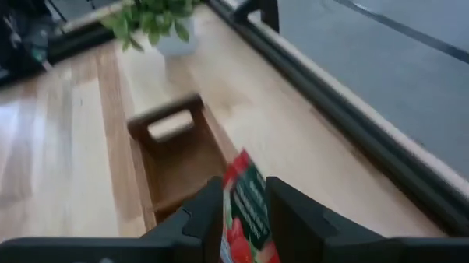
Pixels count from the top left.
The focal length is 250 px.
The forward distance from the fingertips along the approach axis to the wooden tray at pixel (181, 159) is 5.5 in.
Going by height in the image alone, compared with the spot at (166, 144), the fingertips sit lower.
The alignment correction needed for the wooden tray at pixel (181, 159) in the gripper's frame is 2.0 in left and 2.0 in down.
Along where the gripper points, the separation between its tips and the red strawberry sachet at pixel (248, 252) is 0.7 in.
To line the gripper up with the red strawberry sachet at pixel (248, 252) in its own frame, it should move 0.2 in right and 2.1 in down.
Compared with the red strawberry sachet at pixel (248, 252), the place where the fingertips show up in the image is higher.
